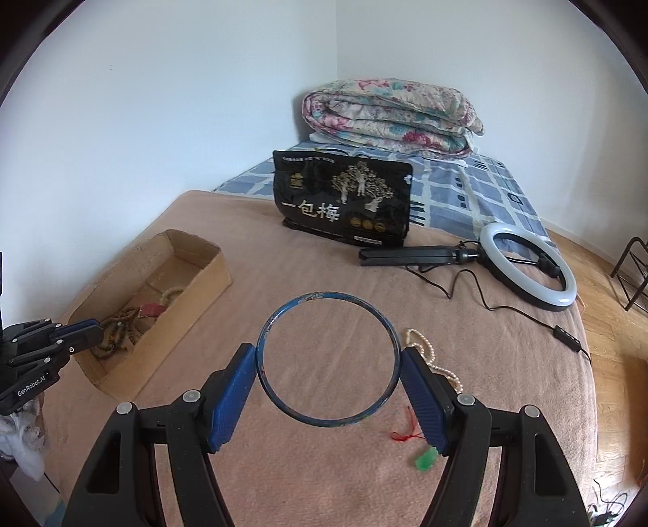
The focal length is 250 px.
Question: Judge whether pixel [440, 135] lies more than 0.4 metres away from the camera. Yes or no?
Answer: yes

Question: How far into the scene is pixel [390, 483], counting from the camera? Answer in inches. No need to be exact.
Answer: Around 7 inches.

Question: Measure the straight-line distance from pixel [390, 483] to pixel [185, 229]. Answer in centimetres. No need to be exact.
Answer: About 57 centimetres.

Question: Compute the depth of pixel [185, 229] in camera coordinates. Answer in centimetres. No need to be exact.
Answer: Looks like 48 centimetres.

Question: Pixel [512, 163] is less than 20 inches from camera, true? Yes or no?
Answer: no

